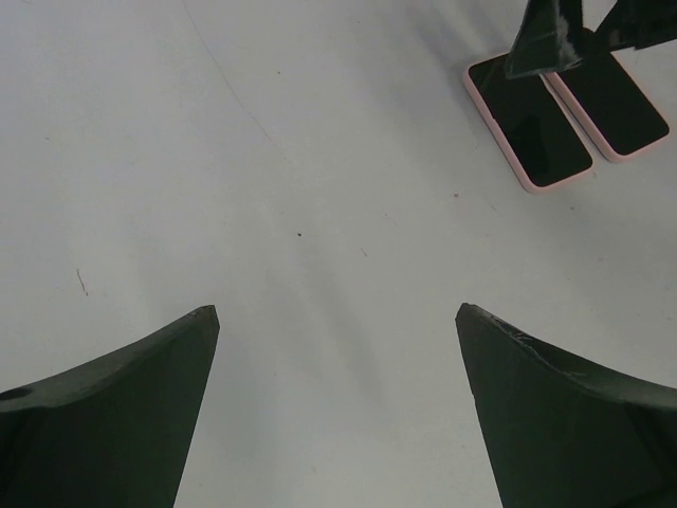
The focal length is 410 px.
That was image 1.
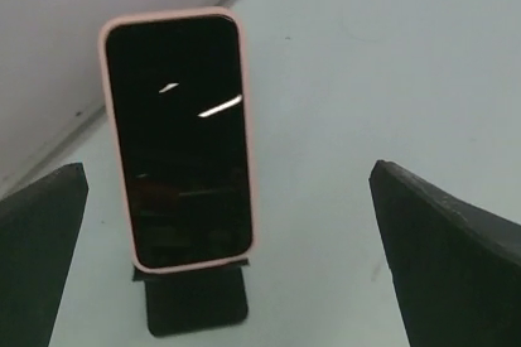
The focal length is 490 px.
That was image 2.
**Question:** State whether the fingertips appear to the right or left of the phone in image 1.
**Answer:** left

